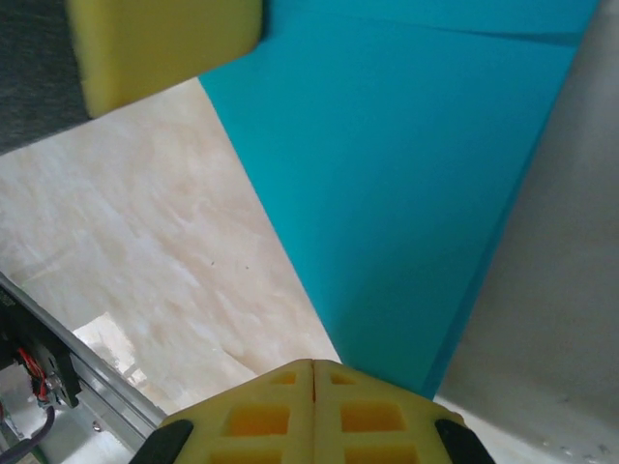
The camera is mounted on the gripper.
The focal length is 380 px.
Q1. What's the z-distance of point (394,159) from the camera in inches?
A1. About 2.9 inches.

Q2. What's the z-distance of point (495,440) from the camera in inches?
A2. About 3.5 inches.

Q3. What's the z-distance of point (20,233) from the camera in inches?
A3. About 9.4 inches.

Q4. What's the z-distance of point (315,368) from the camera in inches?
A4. About 3.3 inches.

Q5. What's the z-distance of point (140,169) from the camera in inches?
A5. About 5.2 inches.

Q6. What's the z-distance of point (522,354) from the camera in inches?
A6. About 3.0 inches.

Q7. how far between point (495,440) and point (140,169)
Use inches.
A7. About 5.2 inches.

